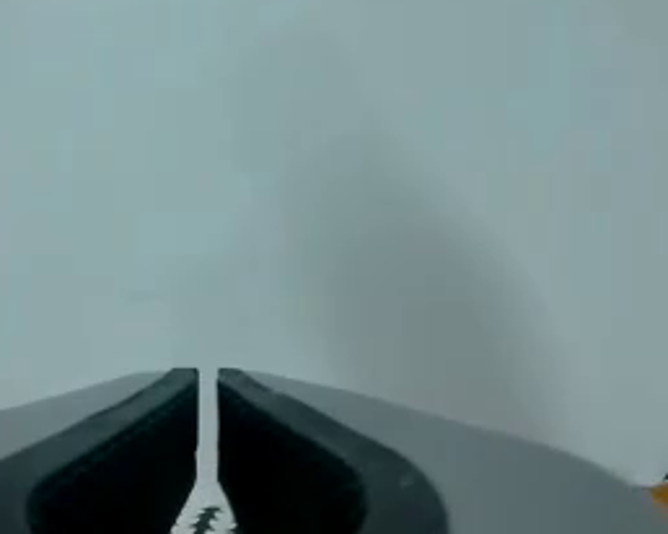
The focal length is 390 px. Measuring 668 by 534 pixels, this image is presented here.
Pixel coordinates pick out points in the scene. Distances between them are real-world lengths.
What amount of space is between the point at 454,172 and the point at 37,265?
0.738m

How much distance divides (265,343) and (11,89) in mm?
767

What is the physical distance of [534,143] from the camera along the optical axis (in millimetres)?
464

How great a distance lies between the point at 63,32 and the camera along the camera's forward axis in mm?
555

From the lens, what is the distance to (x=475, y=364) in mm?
513

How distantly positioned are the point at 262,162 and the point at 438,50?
0.275 meters

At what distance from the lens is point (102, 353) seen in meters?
0.608

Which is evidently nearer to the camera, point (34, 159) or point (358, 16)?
point (358, 16)

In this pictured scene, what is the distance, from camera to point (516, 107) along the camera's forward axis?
1.514 ft

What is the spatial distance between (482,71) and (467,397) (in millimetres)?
399

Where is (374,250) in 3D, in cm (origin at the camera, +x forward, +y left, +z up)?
(51.1, -5.0, 2.0)

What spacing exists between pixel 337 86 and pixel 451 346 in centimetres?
35.8

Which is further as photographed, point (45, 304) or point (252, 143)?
point (45, 304)

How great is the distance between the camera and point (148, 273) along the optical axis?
0.574 metres

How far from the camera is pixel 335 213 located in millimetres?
513

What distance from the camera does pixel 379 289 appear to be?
0.517m

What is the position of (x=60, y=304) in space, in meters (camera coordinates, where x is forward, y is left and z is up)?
(0.617, 0.492, -0.094)

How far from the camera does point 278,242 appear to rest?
531 millimetres

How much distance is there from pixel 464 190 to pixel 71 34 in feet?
2.464

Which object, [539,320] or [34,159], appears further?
[34,159]

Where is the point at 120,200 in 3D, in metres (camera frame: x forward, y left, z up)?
(0.569, 0.345, 0.099)
